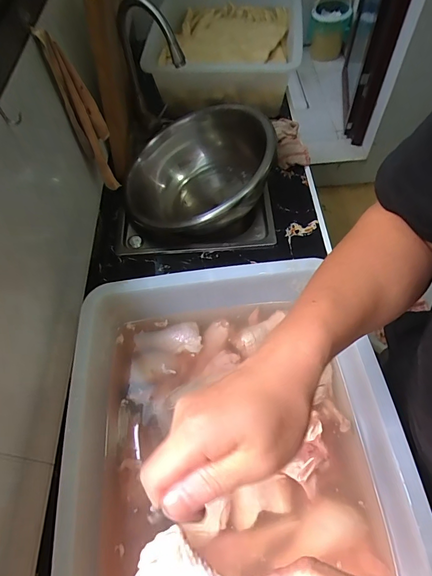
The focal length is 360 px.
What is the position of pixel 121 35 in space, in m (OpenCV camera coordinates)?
(-0.191, -0.513, 0.725)

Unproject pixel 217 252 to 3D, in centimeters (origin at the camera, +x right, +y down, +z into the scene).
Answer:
(0.4, -7.3, 74.2)

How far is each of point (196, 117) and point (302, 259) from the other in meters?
0.53

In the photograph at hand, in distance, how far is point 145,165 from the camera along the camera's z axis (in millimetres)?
825

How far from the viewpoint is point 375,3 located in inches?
52.29

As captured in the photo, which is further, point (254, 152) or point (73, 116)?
point (254, 152)

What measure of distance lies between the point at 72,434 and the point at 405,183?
1.565 feet

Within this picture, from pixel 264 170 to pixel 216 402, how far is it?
57.7cm

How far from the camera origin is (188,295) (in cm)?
55.1

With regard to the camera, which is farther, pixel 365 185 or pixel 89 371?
pixel 365 185

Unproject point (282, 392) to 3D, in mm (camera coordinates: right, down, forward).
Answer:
(41, 64, 218)

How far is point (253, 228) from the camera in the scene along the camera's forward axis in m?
0.78

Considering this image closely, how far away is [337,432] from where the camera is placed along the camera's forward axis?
0.49 m

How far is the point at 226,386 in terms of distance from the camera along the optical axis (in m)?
0.23

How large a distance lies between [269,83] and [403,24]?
485 millimetres

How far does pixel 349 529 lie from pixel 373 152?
1604 mm

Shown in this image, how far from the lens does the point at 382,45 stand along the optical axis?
1073 mm

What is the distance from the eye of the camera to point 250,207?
30.60 inches

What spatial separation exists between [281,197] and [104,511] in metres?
0.67

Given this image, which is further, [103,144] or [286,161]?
[286,161]

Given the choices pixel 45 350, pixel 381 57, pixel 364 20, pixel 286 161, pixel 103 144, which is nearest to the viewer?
pixel 45 350

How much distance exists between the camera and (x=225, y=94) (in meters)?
0.95

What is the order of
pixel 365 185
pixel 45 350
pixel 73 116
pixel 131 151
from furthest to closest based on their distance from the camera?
pixel 365 185 > pixel 131 151 > pixel 73 116 > pixel 45 350
